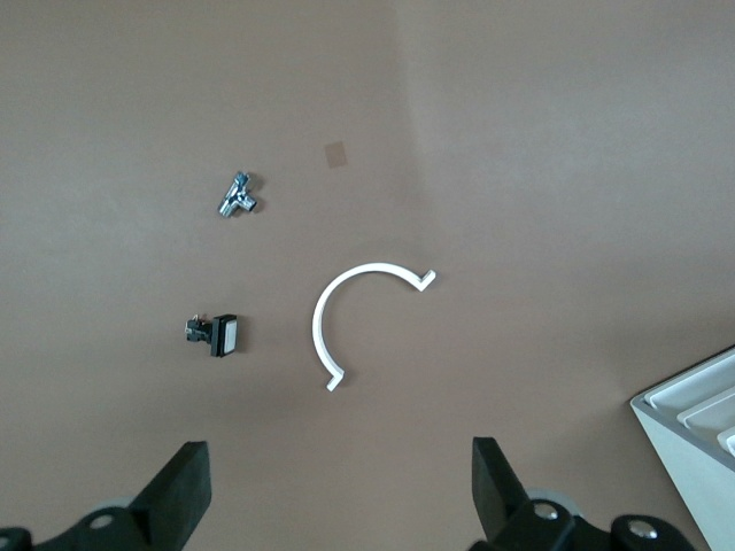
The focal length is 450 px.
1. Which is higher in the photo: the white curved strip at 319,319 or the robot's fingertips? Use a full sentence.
The white curved strip at 319,319 is higher in the photo.
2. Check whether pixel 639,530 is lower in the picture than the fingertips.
Yes.
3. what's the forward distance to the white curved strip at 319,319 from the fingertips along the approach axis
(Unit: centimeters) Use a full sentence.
The forward offset of the white curved strip at 319,319 from the gripper's fingertips along the approach axis is 39.9 cm.
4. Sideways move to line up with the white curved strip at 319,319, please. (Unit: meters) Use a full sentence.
Centering the tool tip on the white curved strip at 319,319 calls for a sideways translation of 0.055 m to the left.
